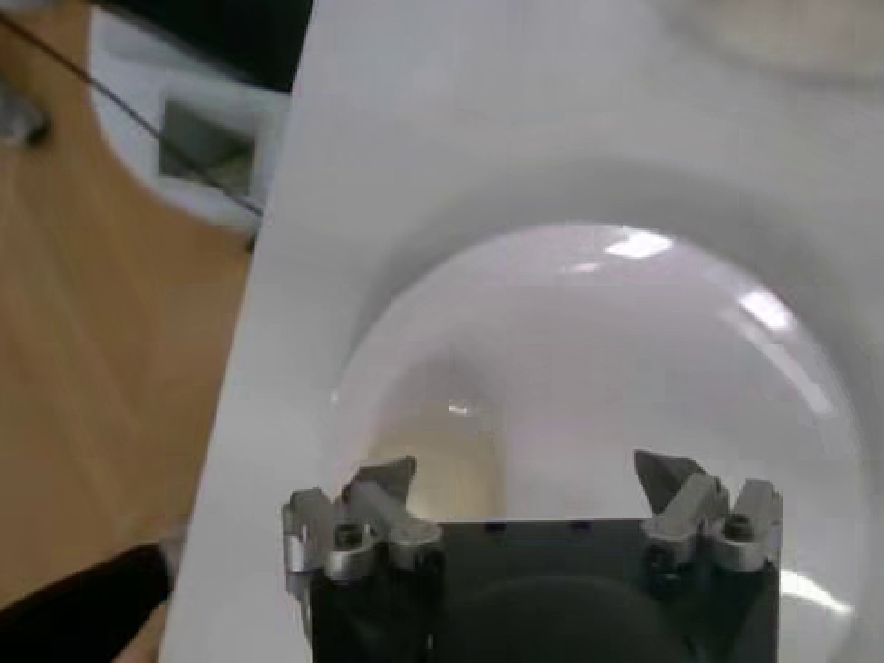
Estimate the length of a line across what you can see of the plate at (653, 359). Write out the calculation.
True size ≈ 30.2 cm
Edge pixels: (380, 317), (864, 502)
Apparent size = √((864 − 380)² + (502 − 317)²) = 518 px
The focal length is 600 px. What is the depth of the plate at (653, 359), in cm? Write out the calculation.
Distance = focal length × true size ÷ apparent size = 600 × 30.2 ÷ 518 = 35.0 cm
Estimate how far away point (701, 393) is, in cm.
35.8
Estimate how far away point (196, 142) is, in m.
0.97
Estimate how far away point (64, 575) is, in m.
1.27
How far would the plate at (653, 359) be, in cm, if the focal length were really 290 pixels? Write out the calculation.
Distance = focal length × true size ÷ apparent size = 290 × 30.2 ÷ 518 = 16.9 cm
